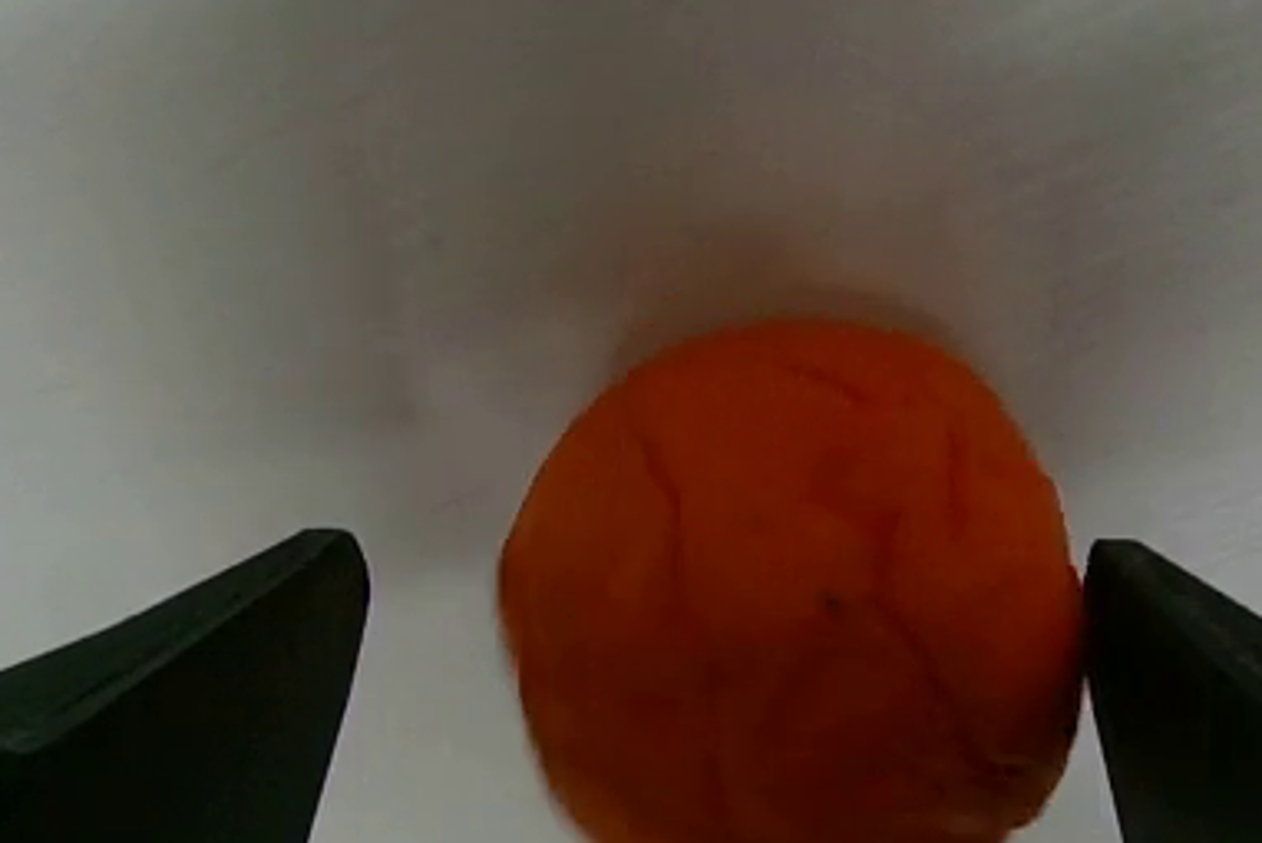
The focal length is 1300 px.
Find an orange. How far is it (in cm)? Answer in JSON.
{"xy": [791, 590], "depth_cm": 12.4}
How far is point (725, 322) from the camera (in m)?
0.161
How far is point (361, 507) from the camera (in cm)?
18.4
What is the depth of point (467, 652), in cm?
20.7
